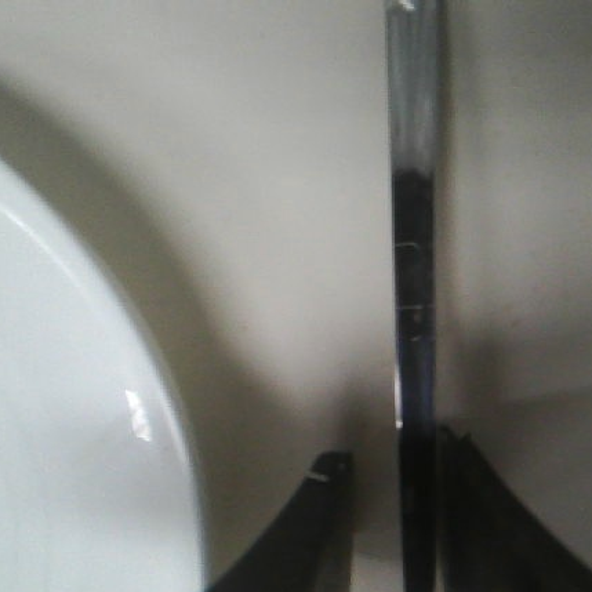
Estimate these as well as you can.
Question: Relative to where the hand is now, is the plate @ x=77, y=530 left or right?
Answer: left

Question: The plate @ x=77, y=530: still ahead of the fingertips after they advance 2 centimetres in the direction they face?
Answer: no

Question: Find how much the plate @ x=77, y=530 is above or below the end effector axis, per the wrist camera.
Answer: down by 1.3 centimetres

